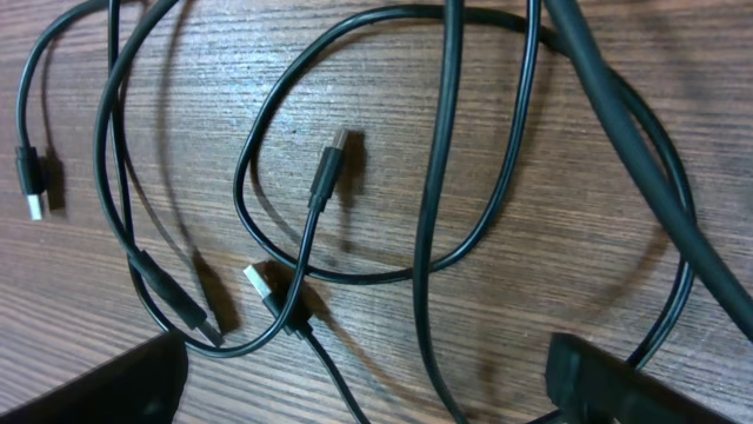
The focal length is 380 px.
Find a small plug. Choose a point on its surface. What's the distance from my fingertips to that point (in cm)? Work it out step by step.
Where the fingertips would meet: pixel (372, 351), depth ~ 9.5 cm
Small plug: pixel (27, 159), depth ~ 17.4 cm
Ahead = object depth - fingertip depth = 17.4 - 9.5 = 7.9 cm
Right of the fingertips ~ -15.9 cm
Down from the fingertips ~ -5.8 cm
Distance = sqrt(ahead**2 + right**2 + down**2) = sqrt(7.9**2 + (-15.9)**2 + (-5.8)**2) = 18.7 cm
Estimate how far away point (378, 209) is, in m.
0.13
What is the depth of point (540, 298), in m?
0.11
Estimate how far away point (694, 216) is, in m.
0.10
